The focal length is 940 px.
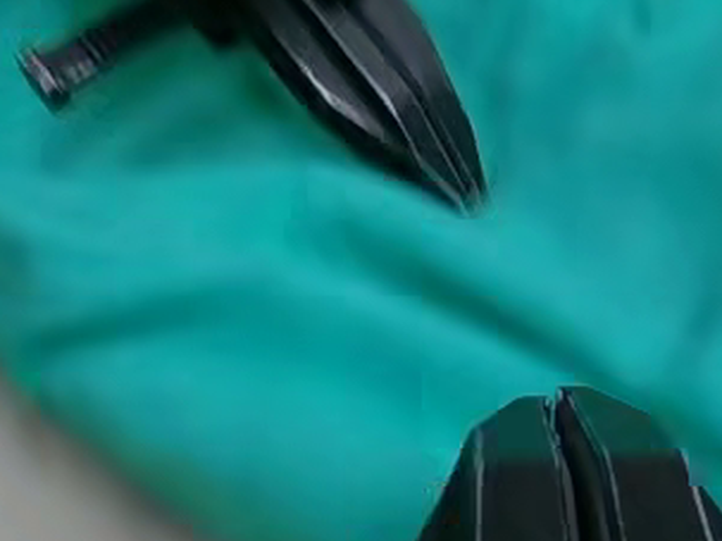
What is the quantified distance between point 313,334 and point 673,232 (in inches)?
2.61

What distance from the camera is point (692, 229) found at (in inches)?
6.35

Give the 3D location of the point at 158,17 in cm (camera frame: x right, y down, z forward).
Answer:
(-4.6, -5.8, 22.8)

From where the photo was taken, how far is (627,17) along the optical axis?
0.685 feet

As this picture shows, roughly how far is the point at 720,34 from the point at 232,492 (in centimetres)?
13.8

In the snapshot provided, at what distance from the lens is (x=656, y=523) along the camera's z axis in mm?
65

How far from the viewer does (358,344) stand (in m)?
0.158

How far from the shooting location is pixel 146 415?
162 mm

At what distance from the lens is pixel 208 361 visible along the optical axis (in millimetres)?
164

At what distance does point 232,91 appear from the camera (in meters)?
0.216

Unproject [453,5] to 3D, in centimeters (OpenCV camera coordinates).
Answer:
(2.2, -6.2, 22.2)

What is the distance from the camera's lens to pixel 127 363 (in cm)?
16.9

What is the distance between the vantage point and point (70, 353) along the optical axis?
0.576ft

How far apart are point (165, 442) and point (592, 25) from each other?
0.423ft

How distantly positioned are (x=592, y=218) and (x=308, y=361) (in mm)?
59

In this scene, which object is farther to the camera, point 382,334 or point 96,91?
point 96,91

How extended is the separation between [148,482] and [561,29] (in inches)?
5.10

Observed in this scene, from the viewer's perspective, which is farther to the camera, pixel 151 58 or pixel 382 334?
pixel 151 58

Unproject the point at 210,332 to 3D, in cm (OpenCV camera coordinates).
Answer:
(-2.5, 1.1, 16.7)
